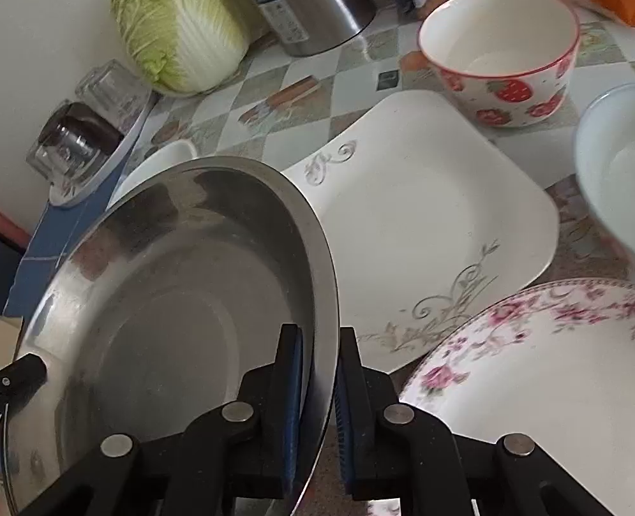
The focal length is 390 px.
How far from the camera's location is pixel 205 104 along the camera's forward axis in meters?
0.455

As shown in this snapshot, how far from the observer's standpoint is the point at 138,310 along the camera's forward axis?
20.3 cm

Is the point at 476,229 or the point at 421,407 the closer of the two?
the point at 421,407

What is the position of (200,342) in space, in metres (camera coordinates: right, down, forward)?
(-0.054, 0.040, 0.173)

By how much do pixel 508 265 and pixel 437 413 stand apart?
81 millimetres

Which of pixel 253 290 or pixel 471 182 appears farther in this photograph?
pixel 471 182

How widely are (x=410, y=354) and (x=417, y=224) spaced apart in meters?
0.087

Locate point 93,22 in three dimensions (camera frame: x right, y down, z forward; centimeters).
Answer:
(-38.7, -40.0, 50.2)

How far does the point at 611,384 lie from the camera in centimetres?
14.0

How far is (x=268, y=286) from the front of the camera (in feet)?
0.541

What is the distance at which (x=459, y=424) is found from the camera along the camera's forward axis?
0.169 m

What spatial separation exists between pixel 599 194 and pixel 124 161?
55.1 centimetres

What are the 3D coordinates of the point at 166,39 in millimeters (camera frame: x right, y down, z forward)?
(-170, -243, 367)

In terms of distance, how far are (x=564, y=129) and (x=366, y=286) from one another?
17.3 cm

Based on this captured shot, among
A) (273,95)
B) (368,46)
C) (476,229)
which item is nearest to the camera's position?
(476,229)

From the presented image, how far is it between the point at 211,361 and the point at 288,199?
7.9 centimetres

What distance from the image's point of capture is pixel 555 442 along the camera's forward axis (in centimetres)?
14.4

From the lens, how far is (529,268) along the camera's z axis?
6.59 inches

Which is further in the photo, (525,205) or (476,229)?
(476,229)

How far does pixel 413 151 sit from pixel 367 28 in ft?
0.731

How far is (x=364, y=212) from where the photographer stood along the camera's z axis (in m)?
0.256

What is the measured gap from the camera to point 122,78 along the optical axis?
534mm

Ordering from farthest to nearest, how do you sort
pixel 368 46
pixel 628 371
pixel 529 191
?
pixel 368 46
pixel 529 191
pixel 628 371
